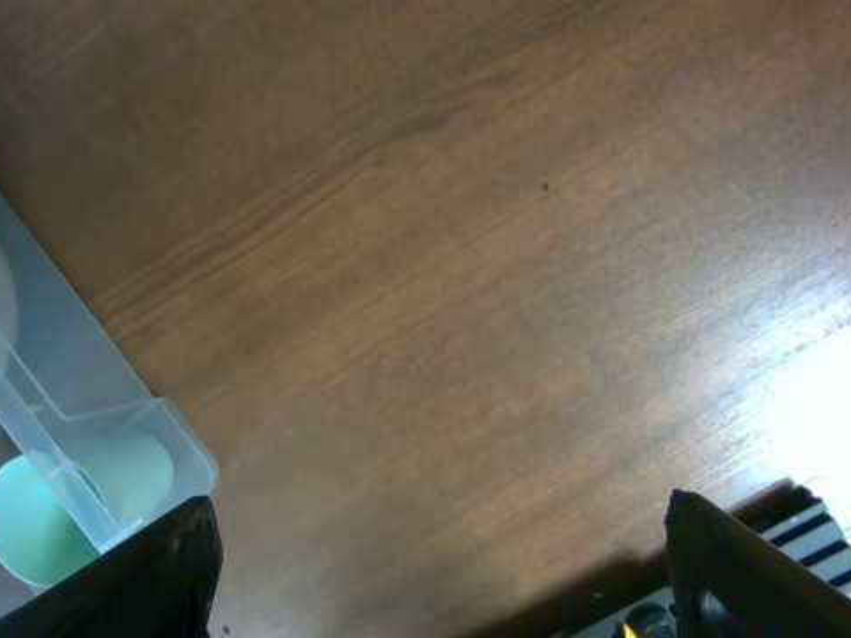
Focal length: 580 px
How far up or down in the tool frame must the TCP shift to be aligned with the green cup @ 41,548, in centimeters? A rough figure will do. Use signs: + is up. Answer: -20
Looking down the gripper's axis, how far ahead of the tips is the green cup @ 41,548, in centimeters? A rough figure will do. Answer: 18
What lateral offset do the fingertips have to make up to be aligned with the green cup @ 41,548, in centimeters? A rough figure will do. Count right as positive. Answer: -23
